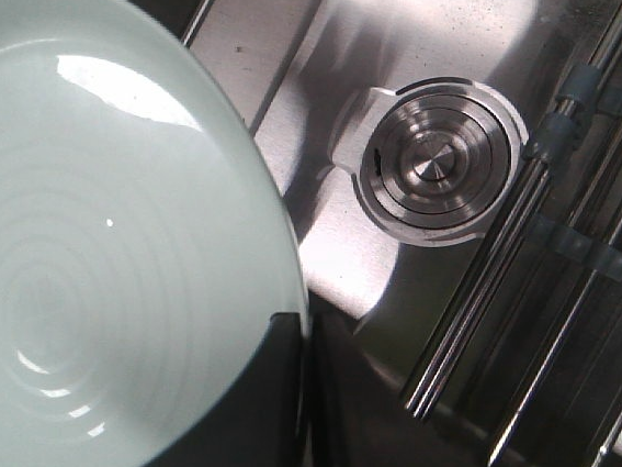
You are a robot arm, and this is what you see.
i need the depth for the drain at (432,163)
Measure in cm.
~44.1 centimetres

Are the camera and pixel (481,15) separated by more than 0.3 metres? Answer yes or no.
yes

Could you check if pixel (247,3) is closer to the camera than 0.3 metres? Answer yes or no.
no

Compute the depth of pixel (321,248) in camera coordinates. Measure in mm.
~469 millimetres

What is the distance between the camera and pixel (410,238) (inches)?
~17.5 inches

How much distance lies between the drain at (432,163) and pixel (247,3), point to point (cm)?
~22.1 centimetres

